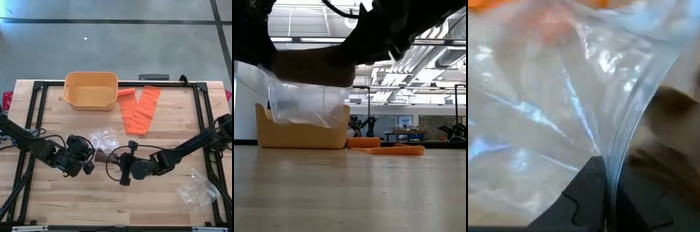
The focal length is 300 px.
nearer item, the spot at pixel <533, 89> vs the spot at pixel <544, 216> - The spot at pixel <544, 216>
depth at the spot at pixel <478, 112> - 25.4 cm
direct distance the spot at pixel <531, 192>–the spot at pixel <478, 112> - 8.5 cm
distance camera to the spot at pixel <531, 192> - 22.7 cm
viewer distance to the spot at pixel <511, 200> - 22.4 cm
